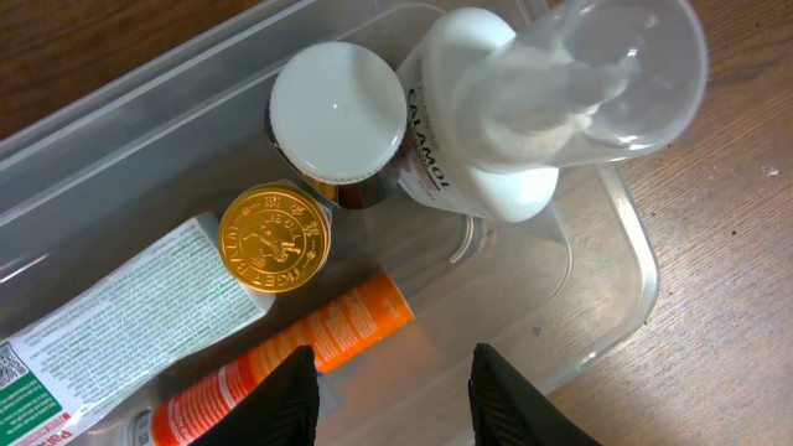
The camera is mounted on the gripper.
Query: Which way, left or right, should the robot turn its wrist to bring the container at <144, 156> to the middle of the picture?
Result: left
Query: After turning the image 90 degrees clockwise, is the bottle at <571, 93> below or above the white cap at <337, 98>?
Result: below
Query: Which side edge, left or right, would the container at <144, 156> leave the frame through if it took the shortest horizontal path out?
Result: left
Query: If the bottle at <571, 93> were pushed straight away from the white cap at <337, 98>, which way would it move from the camera's view, left or right?
Result: right
